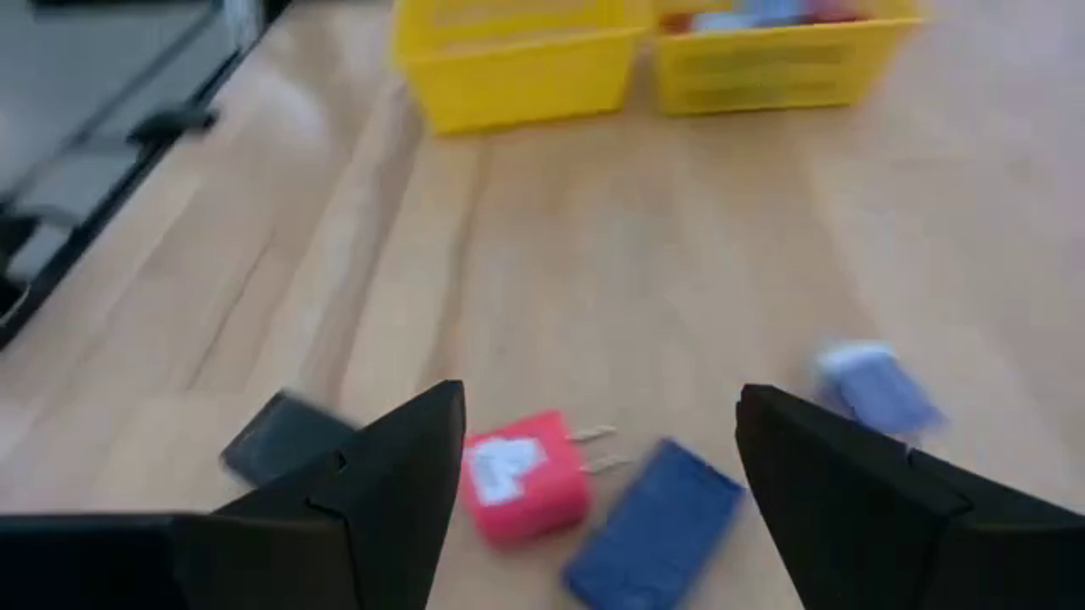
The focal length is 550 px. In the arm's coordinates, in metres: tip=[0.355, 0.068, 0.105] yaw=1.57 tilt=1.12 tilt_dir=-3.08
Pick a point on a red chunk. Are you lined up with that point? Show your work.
Red chunk: pixel (523, 478)
Where the gripper would land if lowered vertically: (612, 554)
Error right in the image ≈ -0.026 m
Error up in the image ≈ 0.017 m
Image right, in the arm's axes = (cos(yaw), sin(yaw)) = (cos(1.57), sin(1.57)) = (0.001, 1.000)
Image up, in the arm's axes = (-sin(yaw), cos(yaw)) = (-1.000, 0.001)
Move = error right × image right + error up × image up = -0.026 × (0.001, 1.000) + 0.017 × (-1.000, 0.001) = (-0.017, -0.026) m
Goal = tip + move = (0.355, 0.068) + (-0.017, -0.026) = (0.338, 0.042) m
Length of the move = √((-0.017)² + (-0.026)²) = 0.031 m
Lined up (within 0.02 m)? 0.031 ≥ 0.02, so no
